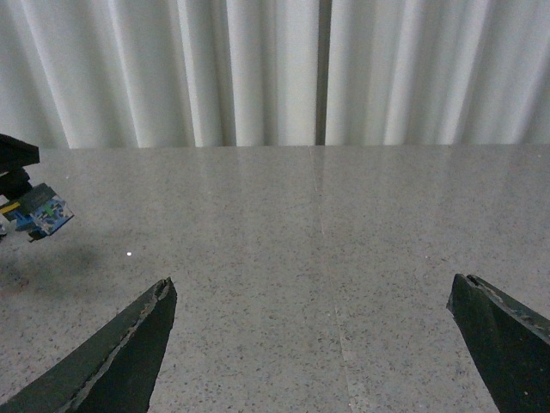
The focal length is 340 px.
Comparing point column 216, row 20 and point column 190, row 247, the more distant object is point column 216, row 20.
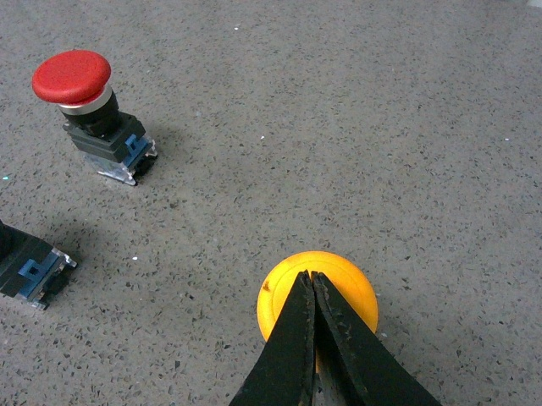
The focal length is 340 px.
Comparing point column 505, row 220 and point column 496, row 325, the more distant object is point column 505, row 220.
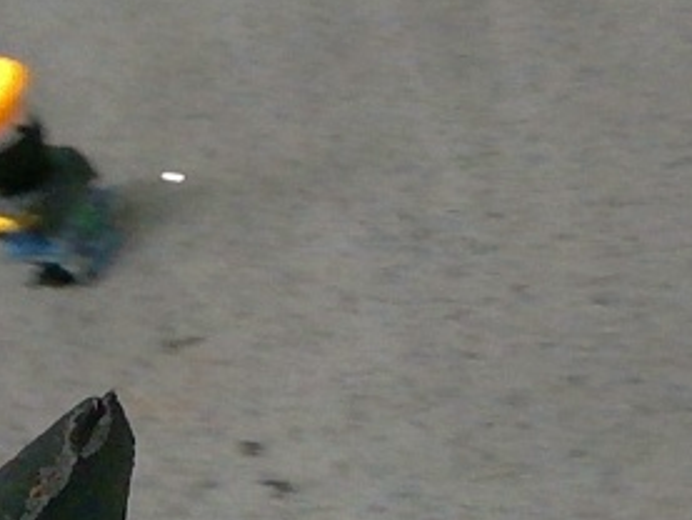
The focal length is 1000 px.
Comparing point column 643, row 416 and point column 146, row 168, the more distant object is point column 146, row 168.
